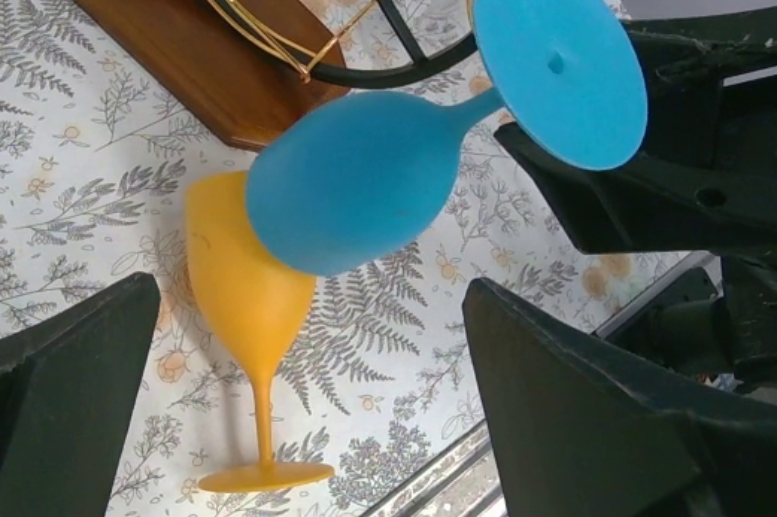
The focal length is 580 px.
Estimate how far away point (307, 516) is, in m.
0.357
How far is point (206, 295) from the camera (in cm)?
32.3
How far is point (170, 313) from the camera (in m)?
0.361
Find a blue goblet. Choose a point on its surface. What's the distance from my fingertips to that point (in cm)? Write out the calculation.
Where the fingertips would meet: pixel (302, 287), depth ≈ 14.9 cm
Blue goblet: pixel (355, 181), depth ≈ 24.7 cm
Forward = object depth − fingertip depth = 24.7 − 14.9 = 9.8 cm
Right of the fingertips ≈ 2.0 cm
Down from the fingertips ≈ -3.3 cm
Distance = √(forward² + right² + down²) = √(9.8² + 2.0² + (-3.3)²) = 10.5 cm
